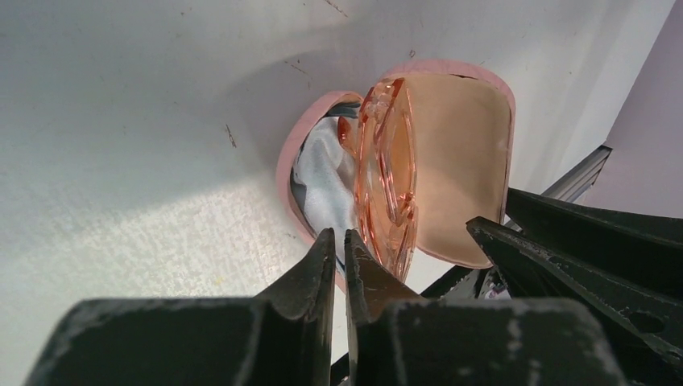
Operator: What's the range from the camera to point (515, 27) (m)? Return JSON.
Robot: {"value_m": 0.235}
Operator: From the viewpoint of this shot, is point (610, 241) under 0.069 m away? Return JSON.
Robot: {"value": false}
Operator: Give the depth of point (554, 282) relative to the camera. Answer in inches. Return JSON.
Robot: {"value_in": 5.9}
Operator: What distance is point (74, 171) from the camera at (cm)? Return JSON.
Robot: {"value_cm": 10.8}
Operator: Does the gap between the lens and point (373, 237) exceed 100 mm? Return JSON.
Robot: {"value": true}
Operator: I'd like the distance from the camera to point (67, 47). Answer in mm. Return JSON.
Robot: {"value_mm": 93}
